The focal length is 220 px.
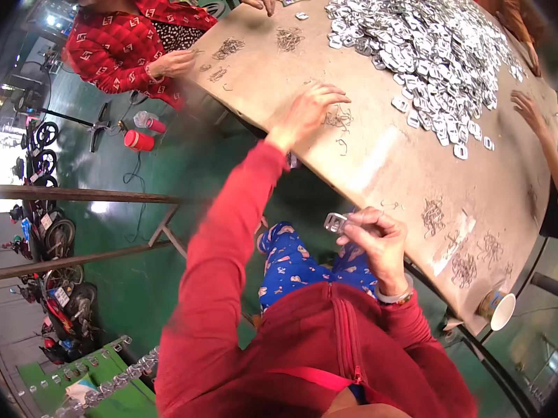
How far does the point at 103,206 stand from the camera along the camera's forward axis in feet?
5.63

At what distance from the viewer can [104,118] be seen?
169.7 cm

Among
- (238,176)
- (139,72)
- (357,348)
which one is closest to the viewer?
(357,348)

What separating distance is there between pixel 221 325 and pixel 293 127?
308 mm

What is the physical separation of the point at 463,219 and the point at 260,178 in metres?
0.44

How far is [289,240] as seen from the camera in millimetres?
715

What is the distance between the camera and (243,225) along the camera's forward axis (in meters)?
0.32

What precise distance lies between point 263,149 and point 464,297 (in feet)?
1.80

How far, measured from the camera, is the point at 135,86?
458 mm

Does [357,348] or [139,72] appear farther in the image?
[139,72]

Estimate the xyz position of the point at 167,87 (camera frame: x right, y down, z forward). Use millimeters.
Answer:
(-408, -449, 617)

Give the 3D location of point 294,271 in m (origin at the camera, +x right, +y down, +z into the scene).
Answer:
(0.041, 0.168, 0.559)

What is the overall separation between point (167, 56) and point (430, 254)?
31.16 inches

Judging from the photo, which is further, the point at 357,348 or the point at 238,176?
the point at 238,176

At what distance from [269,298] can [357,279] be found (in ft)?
0.78

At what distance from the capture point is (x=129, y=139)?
1.24 m

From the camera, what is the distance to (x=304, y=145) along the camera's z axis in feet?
1.40

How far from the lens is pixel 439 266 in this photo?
0.35 metres

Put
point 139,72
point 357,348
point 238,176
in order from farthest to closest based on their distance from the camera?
point 139,72 > point 238,176 > point 357,348

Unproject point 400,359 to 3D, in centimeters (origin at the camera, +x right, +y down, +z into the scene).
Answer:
(15.9, 19.6, 19.4)

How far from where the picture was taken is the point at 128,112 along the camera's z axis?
1.56 m

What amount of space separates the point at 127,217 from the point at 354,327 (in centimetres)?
192.0
